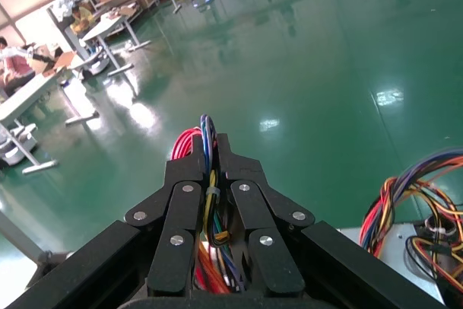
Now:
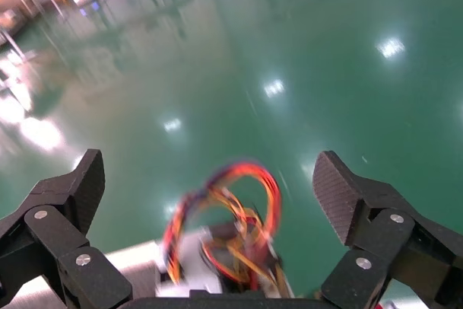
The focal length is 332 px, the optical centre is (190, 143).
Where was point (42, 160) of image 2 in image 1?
[147, 141]
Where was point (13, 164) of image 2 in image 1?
[119, 141]
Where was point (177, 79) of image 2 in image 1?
[287, 75]
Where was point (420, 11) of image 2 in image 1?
out of view
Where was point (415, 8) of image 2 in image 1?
out of view
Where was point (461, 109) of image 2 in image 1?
out of view
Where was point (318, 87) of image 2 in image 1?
[461, 96]
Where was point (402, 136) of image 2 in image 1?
out of view
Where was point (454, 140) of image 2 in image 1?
out of view
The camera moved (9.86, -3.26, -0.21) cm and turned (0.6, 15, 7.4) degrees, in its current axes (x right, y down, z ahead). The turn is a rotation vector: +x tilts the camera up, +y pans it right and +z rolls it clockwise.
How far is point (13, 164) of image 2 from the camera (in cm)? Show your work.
Match in image 1: (119, 141)
Lens distortion: small
Corrected for the turn = (119, 141) rotated by (-0.6, -15, -7.4) degrees = (21, 161)
Parallax in x = 21 - 13 = 8 px, too small to triangulate
Estimated depth ≈ 289.7 cm
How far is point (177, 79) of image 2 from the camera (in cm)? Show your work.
Match in image 1: (287, 75)
Lens distortion: small
Corrected for the turn = (287, 75) rotated by (-0.6, -15, -7.4) degrees = (189, 75)
Parallax in x = 189 - 177 = 12 px
Pixels from centre = 189 - 190 = -1 px
Depth = (focal length * move right - pixels from centre * move ahead) / parallax = (332 * 9.86 - (-1) * (-0.21)) / 12 = (3273.52 - 0.21) / 12 = 3273.31 / 12 = 272.8 cm
